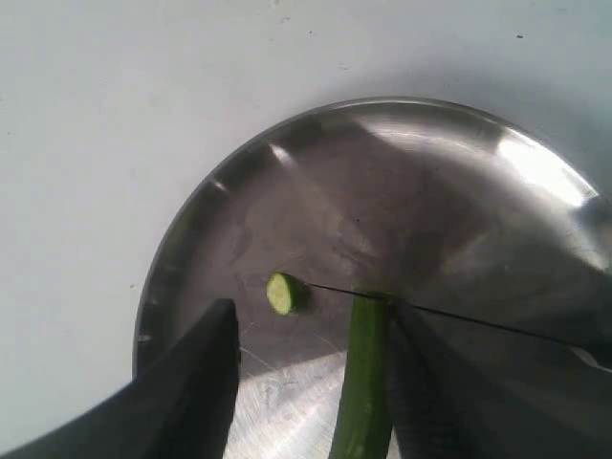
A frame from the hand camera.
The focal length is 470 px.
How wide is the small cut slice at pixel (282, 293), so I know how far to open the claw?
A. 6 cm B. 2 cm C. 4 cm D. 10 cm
B
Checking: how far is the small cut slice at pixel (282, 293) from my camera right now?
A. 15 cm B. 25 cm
B
